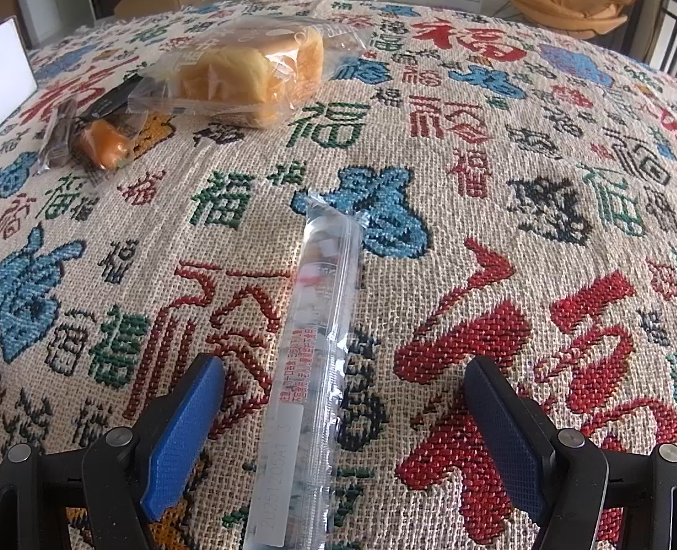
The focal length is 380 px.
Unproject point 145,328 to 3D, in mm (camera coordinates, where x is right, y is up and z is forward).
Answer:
(-70, -20, 125)

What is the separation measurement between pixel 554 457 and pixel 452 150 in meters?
0.16

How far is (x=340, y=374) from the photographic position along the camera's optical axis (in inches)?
4.23

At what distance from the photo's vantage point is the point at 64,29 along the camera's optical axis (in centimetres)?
247.5

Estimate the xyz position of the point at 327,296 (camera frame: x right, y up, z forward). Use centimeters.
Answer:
(-0.3, -0.7, 12.1)

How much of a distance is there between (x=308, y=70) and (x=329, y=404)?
19.2cm

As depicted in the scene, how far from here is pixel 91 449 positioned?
0.06 metres

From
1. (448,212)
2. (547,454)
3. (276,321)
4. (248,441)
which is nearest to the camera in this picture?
(547,454)

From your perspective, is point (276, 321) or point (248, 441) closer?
point (248, 441)

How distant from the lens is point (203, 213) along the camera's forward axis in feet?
0.53

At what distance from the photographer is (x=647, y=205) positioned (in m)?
0.17

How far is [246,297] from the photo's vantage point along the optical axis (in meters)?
0.14

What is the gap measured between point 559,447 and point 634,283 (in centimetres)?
11.8

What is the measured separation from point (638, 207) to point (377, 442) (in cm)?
19.3

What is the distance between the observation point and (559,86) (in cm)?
25.4

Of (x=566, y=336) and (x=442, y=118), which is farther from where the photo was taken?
(x=442, y=118)

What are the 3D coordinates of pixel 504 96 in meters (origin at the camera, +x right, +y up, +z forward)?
(0.116, 0.124, 0.226)

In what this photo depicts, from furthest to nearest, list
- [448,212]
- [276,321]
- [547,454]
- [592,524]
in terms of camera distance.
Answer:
1. [448,212]
2. [276,321]
3. [547,454]
4. [592,524]

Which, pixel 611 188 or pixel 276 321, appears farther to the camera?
pixel 611 188

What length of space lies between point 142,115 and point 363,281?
0.576ft

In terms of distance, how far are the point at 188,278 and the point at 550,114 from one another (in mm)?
247

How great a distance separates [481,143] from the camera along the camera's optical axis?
7.33 inches

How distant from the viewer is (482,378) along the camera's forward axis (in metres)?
0.10
